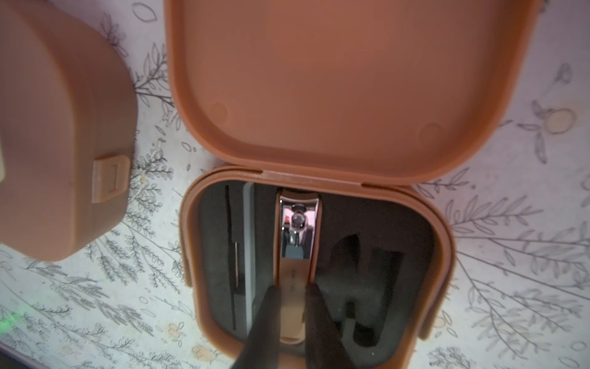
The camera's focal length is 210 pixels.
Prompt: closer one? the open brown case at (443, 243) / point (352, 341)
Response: open brown case at (443, 243)

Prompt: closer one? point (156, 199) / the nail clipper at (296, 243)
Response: nail clipper at (296, 243)

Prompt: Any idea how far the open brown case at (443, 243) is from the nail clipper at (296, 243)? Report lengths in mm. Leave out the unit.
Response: 53

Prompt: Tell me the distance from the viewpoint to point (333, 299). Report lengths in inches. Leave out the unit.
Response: 4

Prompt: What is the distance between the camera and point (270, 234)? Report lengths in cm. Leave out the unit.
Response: 9

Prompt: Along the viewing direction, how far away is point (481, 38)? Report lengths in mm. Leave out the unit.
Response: 61

